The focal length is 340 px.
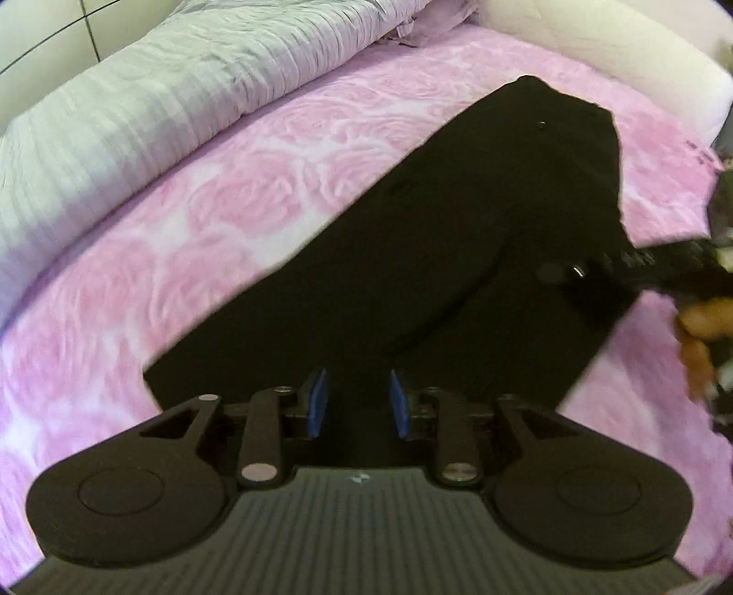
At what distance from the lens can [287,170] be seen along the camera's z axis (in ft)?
1.145

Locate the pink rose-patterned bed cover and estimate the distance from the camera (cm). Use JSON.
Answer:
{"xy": [229, 220], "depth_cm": 30.9}

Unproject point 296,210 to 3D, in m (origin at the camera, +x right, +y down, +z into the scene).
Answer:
(-0.065, -0.085, 0.318)

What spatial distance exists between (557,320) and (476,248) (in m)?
0.091

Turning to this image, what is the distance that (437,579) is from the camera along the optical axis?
3.7cm

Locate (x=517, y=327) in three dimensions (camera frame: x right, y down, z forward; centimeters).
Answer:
(11.7, 2.2, 24.0)

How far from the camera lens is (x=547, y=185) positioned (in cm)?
33.1

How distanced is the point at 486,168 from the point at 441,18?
63.7cm

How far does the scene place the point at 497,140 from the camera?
36.9 cm

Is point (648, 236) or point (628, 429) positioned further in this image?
point (648, 236)

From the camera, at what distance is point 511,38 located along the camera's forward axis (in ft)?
2.223

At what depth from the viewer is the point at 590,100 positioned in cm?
54.2

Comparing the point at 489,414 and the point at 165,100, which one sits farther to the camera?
the point at 165,100

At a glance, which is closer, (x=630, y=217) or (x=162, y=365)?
(x=162, y=365)

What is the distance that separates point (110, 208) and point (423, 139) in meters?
0.385

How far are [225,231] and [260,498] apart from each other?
0.290m

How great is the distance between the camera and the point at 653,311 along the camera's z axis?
26.3cm

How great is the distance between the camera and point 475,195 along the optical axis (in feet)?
1.033

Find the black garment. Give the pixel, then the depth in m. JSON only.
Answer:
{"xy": [458, 256], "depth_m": 0.272}
